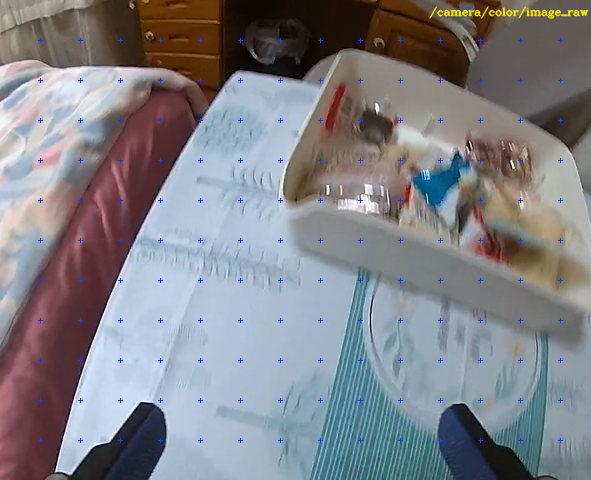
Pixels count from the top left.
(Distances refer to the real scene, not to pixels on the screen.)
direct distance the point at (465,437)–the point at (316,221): 21.8 cm.
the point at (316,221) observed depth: 28.8 cm.
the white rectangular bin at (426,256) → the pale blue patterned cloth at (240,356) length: 17.1 cm.
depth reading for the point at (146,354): 27.8 cm.
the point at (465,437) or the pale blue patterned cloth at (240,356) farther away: The pale blue patterned cloth at (240,356).
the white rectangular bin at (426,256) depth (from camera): 27.7 cm.
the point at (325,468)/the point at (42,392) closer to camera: The point at (325,468).
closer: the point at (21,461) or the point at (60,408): The point at (21,461).
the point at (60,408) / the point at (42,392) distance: 4.6 cm.
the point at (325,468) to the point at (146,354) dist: 17.5 cm.
